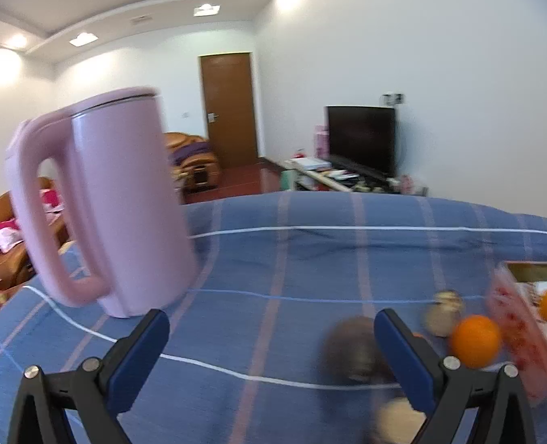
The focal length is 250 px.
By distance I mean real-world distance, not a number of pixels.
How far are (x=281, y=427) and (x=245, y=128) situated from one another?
4.315 metres

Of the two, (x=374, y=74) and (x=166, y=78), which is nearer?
(x=374, y=74)

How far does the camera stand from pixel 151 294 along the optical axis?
218 mm

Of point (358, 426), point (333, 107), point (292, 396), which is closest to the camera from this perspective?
point (358, 426)

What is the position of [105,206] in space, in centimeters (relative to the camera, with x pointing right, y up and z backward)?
(-14.0, 1.6, -17.3)

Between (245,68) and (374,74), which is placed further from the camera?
(245,68)

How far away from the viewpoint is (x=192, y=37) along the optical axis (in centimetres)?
314.5

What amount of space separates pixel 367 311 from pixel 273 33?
3.785m

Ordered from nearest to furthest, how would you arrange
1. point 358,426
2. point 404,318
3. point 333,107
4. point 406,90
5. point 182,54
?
point 358,426 < point 404,318 < point 406,90 < point 333,107 < point 182,54

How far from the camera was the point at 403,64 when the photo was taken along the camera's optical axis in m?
1.189

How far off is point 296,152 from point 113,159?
9.817 ft

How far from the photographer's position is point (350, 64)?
166.5 centimetres

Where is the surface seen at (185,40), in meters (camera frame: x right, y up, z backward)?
(-1.438, 3.067, -3.126)

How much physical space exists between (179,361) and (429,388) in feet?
0.586

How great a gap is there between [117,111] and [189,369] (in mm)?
213

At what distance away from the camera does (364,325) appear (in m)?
0.141

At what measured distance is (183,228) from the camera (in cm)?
26.2

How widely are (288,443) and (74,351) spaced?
21.3 cm

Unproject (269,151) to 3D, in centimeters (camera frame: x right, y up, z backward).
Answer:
(-5.8, 116.0, -393.3)

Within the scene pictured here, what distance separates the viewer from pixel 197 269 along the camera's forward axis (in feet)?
0.924

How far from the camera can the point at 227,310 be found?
22.0 cm

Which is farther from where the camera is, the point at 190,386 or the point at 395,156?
the point at 395,156

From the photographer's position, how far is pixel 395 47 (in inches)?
46.64
